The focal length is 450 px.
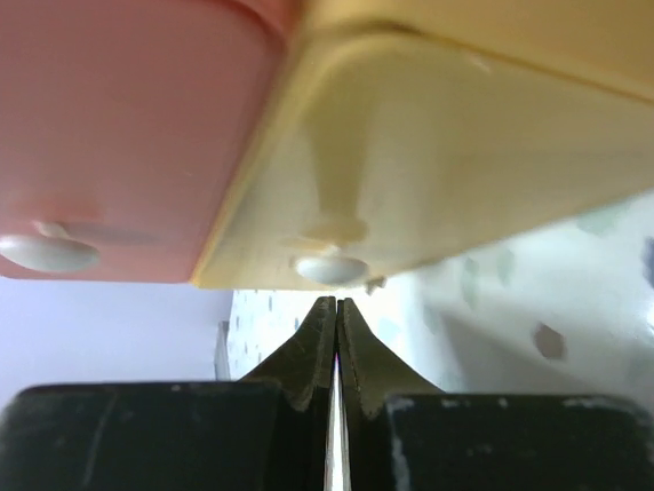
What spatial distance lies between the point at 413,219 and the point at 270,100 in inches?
2.04

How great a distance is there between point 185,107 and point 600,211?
3.38 inches

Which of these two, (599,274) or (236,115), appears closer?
(236,115)

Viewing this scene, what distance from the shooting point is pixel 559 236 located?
0.344ft

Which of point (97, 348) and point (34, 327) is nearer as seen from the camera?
point (34, 327)

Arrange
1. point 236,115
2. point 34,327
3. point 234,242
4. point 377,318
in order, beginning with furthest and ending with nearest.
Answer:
point 34,327 → point 377,318 → point 234,242 → point 236,115

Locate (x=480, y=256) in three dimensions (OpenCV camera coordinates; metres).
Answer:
(0.046, 0.003, 0.132)

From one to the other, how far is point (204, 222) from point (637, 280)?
0.093 metres

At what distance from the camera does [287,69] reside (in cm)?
5.3

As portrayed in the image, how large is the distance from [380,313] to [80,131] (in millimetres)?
144

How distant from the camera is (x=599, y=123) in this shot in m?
0.060

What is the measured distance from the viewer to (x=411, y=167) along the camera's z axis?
0.245 ft

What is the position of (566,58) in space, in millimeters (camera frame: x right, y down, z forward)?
(27, -21, 50)

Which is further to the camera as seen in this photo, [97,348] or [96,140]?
[97,348]

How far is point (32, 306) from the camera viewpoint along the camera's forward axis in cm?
57.9

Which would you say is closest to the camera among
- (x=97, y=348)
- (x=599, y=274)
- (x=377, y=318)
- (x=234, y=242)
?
(x=599, y=274)

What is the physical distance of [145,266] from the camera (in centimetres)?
14.6

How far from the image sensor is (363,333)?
107mm

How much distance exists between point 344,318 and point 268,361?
3.3cm

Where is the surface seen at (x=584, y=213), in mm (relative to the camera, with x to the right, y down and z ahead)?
(58, -7, 98)

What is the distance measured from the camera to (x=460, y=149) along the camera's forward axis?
68 millimetres

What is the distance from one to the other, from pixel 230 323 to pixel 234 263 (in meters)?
0.495

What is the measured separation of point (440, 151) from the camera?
69mm
